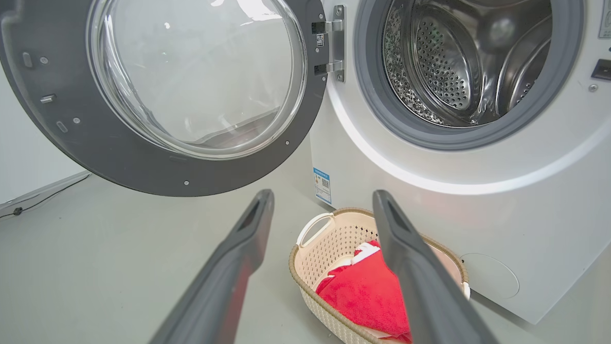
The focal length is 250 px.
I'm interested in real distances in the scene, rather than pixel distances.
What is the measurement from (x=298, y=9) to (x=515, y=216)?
461mm

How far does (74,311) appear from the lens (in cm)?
53.9

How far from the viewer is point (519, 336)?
43.3cm

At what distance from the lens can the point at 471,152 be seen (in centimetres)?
39.2

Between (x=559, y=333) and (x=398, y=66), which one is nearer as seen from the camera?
(x=559, y=333)

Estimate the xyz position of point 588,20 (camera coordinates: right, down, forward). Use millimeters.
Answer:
(295, -159, 239)

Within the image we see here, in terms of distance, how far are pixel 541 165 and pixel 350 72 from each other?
0.340 meters

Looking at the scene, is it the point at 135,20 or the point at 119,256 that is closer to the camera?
the point at 135,20

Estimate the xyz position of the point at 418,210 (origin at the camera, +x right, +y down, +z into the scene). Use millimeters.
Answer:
(224, 76, 497)

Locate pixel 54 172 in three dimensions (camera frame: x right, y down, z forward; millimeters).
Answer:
(-869, 1, 868)

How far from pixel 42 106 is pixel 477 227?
2.055 ft

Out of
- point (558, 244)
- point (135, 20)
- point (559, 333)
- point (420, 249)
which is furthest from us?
point (559, 333)

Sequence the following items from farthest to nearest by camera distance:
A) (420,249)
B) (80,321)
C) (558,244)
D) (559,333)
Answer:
(80,321), (559,333), (558,244), (420,249)

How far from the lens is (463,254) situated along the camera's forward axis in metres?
0.466

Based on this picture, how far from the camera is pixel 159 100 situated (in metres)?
0.327

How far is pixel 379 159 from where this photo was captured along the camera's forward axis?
1.727ft

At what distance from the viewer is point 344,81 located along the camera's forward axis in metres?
0.512

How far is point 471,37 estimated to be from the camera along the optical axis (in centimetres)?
61.2

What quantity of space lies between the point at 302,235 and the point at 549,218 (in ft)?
1.223

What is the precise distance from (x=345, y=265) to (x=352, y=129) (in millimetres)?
287

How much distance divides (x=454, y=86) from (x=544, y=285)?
52.6 centimetres

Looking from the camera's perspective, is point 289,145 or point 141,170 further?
point 289,145

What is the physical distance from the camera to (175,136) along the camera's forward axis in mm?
353
